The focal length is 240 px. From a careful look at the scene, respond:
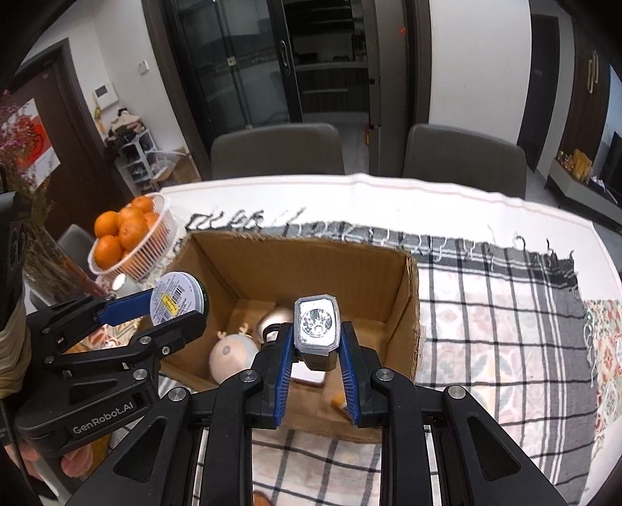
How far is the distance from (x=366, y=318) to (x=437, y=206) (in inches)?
11.84

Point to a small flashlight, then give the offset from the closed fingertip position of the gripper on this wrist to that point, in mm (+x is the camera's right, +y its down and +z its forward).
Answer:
(317, 331), offset (0, -8, -25)

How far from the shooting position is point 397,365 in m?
0.18

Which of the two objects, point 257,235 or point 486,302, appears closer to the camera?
point 257,235

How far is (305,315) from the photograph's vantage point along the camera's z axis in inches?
4.34

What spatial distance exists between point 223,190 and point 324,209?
0.29 metres

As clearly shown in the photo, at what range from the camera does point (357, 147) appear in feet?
6.77

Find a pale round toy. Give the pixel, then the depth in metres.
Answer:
[233, 356], 0.257 metres

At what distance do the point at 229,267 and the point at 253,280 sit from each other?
0.113 ft

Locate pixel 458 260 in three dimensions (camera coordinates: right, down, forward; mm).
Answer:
(241, -13, 350)

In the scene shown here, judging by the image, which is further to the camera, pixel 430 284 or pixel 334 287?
pixel 430 284

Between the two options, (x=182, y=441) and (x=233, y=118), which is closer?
(x=182, y=441)

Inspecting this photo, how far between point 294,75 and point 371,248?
1.35 meters

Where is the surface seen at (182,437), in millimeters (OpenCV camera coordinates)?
(-39, 50, 49)

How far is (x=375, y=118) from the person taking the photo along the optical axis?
1286mm

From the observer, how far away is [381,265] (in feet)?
0.68

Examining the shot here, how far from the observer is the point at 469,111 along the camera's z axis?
870 mm

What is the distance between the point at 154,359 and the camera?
95 mm

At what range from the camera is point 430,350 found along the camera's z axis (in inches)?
10.81
